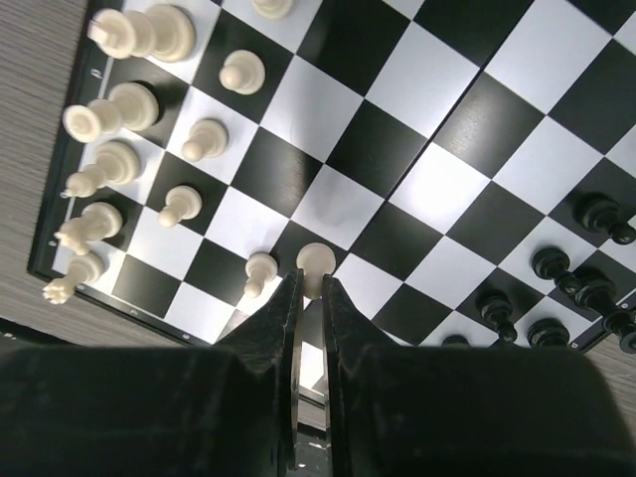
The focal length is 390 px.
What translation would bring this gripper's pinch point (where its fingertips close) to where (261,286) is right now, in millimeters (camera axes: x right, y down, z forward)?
(-24, 5, 33)

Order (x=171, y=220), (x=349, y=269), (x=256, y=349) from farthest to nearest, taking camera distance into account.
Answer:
(x=349, y=269), (x=171, y=220), (x=256, y=349)

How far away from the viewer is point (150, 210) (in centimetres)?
18.6

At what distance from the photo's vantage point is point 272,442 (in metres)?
0.07

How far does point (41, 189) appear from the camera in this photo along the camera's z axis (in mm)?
204

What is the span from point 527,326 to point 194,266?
0.17m

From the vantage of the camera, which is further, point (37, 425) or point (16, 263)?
point (16, 263)

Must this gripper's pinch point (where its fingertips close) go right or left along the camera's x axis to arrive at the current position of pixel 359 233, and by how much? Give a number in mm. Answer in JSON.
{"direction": "right", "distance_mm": 21}

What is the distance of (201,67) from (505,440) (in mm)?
161

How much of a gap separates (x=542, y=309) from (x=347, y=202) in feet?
0.37

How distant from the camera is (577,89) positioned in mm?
146

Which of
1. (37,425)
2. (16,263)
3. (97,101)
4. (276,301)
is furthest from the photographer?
(16,263)

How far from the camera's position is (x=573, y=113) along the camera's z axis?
15.0 cm

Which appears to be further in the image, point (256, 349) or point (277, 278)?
point (277, 278)

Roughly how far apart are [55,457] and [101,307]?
0.713 ft

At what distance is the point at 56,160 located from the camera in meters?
0.18

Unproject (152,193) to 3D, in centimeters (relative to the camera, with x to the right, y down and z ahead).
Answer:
(-7.8, -2.1, 18.1)

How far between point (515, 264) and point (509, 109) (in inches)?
2.88

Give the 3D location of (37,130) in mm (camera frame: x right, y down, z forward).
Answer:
(-138, -53, 188)

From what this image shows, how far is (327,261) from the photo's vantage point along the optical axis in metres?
0.15

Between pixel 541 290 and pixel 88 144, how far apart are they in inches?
8.78

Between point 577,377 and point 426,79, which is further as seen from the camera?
point 426,79

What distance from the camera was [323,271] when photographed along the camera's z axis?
0.501 feet

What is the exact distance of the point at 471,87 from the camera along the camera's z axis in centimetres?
14.9

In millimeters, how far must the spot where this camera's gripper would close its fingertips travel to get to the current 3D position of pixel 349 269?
47

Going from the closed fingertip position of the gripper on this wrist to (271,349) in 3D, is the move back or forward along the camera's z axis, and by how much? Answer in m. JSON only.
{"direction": "back", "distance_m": 0.071}

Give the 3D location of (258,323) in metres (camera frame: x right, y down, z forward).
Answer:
(-0.015, 0.021, 0.094)
